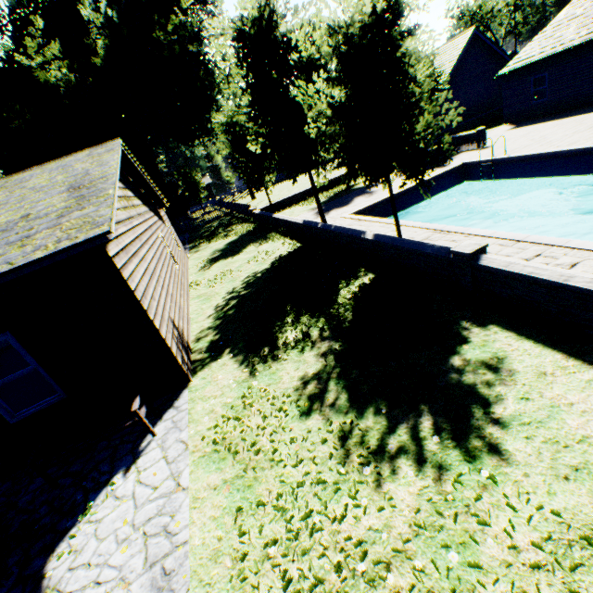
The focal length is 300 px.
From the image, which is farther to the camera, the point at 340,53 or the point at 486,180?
the point at 486,180

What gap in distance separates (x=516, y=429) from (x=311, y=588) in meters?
2.74

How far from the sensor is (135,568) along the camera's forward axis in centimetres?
349

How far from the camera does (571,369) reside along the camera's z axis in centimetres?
380

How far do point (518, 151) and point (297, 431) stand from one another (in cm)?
1728

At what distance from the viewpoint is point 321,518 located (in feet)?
10.8

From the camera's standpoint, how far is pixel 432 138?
729cm

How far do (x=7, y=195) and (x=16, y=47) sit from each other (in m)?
42.4

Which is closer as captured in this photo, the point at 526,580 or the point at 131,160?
the point at 526,580

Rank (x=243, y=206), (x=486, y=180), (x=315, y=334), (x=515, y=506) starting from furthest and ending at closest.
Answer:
1. (x=243, y=206)
2. (x=486, y=180)
3. (x=315, y=334)
4. (x=515, y=506)

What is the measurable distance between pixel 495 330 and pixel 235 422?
4545 millimetres

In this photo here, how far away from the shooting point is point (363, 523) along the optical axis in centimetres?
310

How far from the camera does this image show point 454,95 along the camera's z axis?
2830 cm

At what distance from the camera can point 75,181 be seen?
634 centimetres

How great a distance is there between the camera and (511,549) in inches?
101

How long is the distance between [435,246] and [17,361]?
53.7ft

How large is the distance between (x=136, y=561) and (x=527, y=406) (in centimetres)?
506

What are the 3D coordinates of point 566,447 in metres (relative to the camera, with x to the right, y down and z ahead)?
(2.80, 1.57, 3.07)

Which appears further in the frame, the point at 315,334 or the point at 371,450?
the point at 315,334

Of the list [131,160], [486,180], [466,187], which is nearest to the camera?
[131,160]

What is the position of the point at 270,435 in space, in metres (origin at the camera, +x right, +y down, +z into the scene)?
(-0.40, 2.11, 4.49)

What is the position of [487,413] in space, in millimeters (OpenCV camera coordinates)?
(2366, 1449, 3666)

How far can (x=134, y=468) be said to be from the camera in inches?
193
